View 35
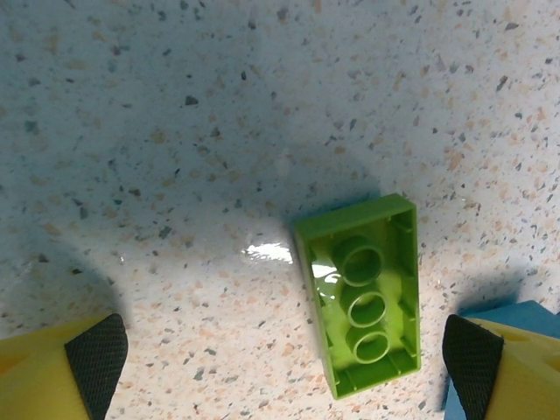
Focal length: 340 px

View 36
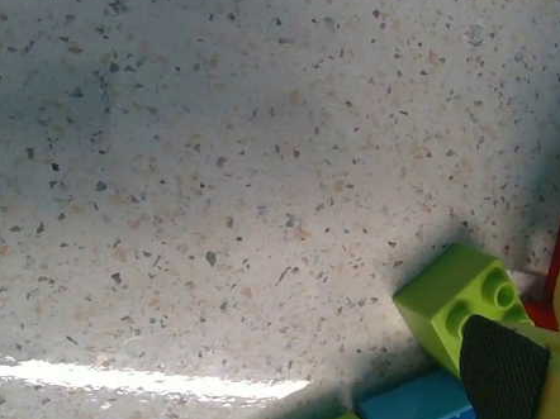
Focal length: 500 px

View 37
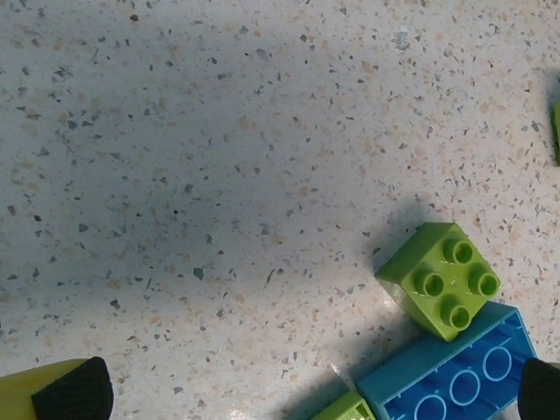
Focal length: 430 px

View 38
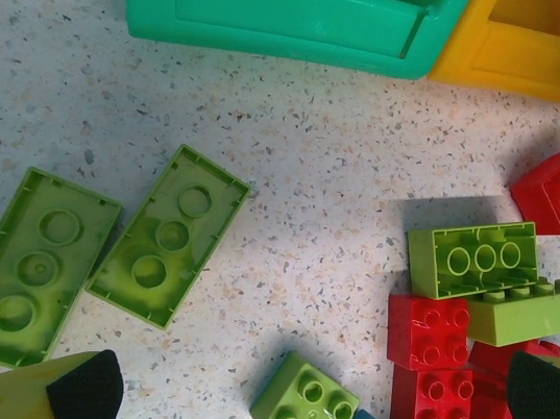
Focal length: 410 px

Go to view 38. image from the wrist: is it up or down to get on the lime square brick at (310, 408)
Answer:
Should be down.
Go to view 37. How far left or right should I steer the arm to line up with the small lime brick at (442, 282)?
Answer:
About 4.4 centimetres to the right.
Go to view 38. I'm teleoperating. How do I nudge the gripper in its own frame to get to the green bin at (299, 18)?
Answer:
Estimate: 0.7 centimetres to the left, 7.3 centimetres up and 9.6 centimetres forward.
